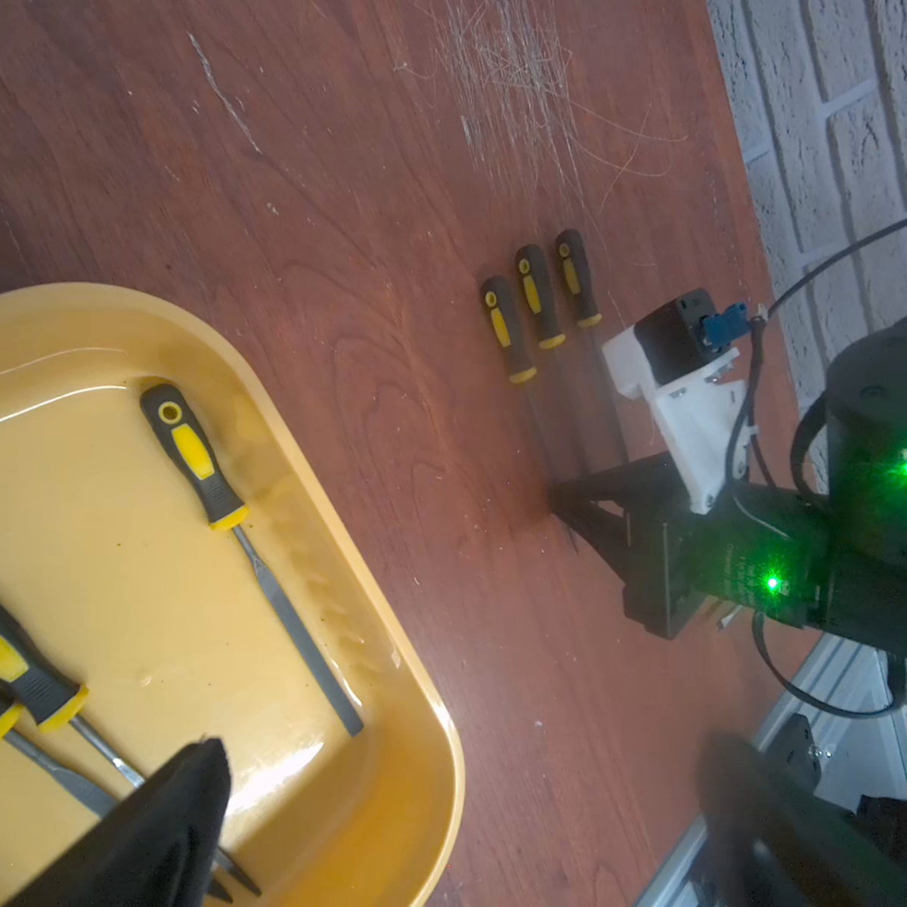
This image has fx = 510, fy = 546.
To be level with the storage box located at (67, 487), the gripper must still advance 0.112 m.
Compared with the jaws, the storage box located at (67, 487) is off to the left.
